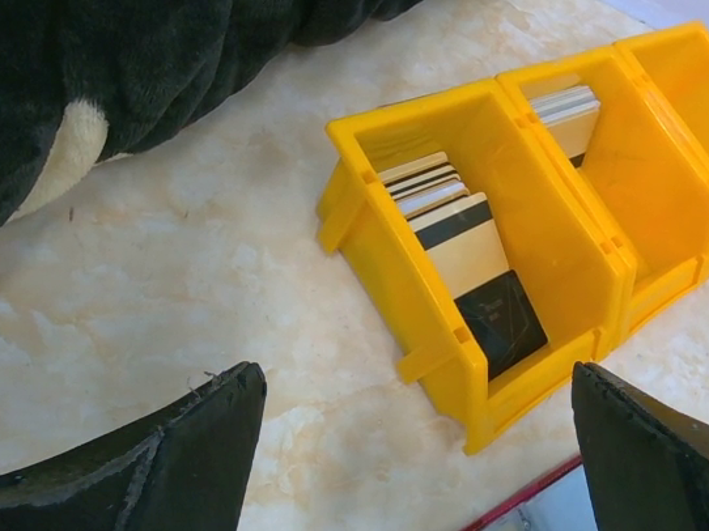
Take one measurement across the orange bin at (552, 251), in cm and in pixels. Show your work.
Real size ≈ 19.0 cm
Edge pixels: (465, 84), (645, 323)
Size in the image = sqrt((645 - 465)^2 + (323 - 84)^2) = 299 px
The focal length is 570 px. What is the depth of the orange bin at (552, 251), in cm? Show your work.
Distance = focal length * real size / size in the image = 570 * 19.0 / 299 = 36.2 cm
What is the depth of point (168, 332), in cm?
28.8
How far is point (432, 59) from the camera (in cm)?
43.6
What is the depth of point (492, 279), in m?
0.358
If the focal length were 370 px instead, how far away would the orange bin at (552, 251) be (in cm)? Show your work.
Distance = focal length * real size / size in the image = 370 * 19.0 / 299 = 23.5 cm
